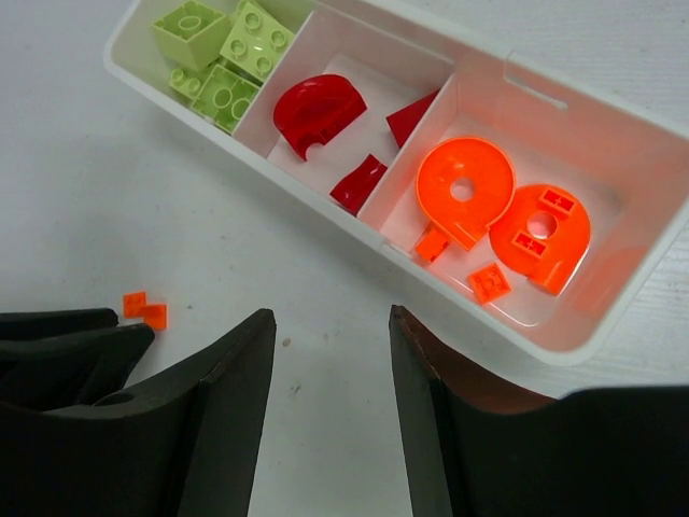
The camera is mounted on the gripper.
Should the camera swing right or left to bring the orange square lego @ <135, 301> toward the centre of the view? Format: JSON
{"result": "left"}
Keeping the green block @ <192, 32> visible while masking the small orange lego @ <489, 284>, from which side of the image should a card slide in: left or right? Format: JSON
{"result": "right"}
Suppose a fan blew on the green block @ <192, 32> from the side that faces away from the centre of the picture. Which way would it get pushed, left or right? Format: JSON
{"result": "right"}
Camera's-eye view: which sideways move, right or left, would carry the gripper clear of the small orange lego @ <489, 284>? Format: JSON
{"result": "left"}
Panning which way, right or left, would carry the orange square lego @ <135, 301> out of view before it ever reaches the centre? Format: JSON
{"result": "right"}
